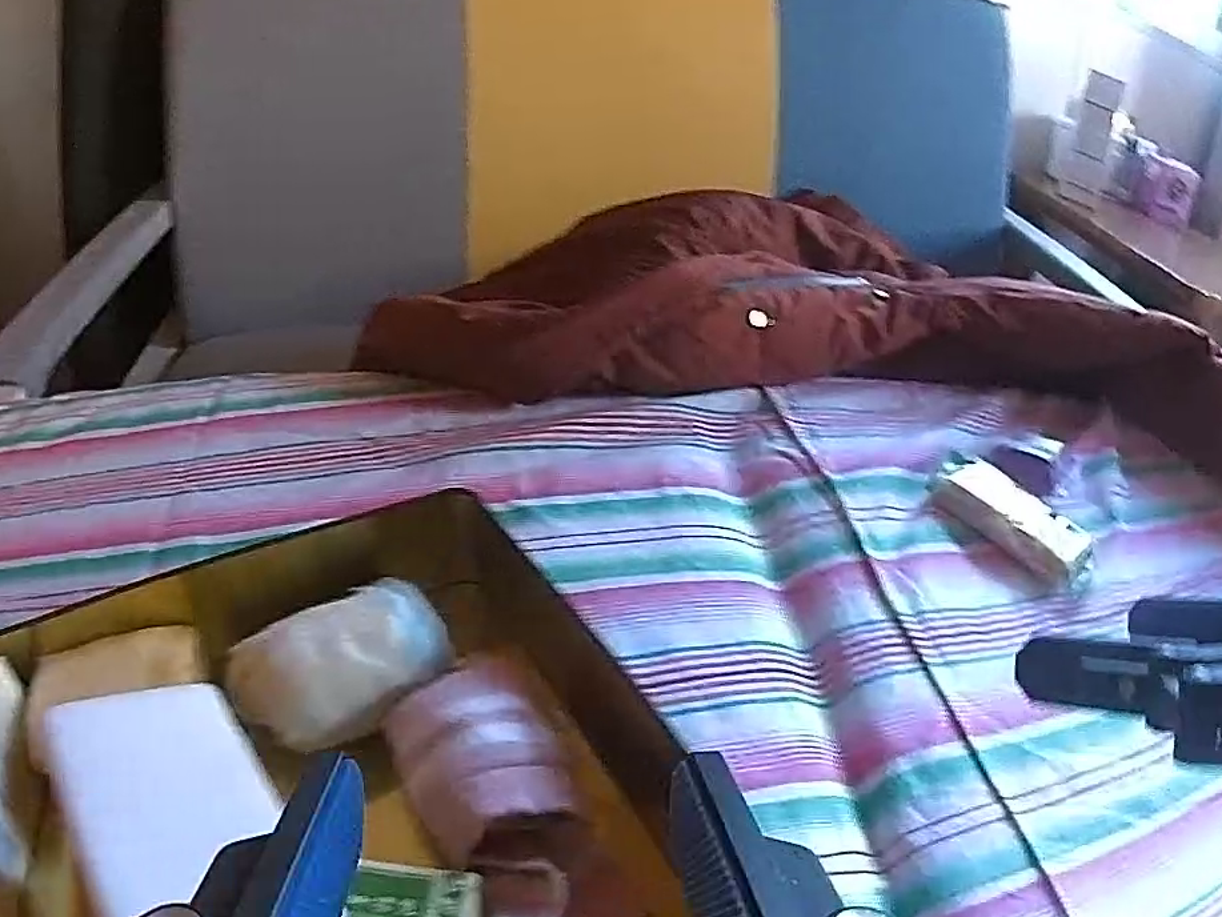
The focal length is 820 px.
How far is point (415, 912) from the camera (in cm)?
21.2
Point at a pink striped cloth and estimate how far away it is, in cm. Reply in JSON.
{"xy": [481, 755], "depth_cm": 24.2}
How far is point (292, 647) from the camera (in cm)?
27.3
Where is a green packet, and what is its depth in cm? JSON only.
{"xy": [408, 915], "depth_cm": 21.1}
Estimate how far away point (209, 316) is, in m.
0.964
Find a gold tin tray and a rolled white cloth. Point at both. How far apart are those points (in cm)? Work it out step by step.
Gold tin tray: pixel (589, 673), depth ≈ 27.0 cm
Rolled white cloth: pixel (341, 648), depth ≈ 27.3 cm
Difference in the image plane ≈ 8.4 cm
Depth difference = 27.3 − 27.0 = 0.3 cm
Straight-line distance = √(difference in the image plane² + depth difference²) = √(8.4² + 0.3²) = 8.4 cm
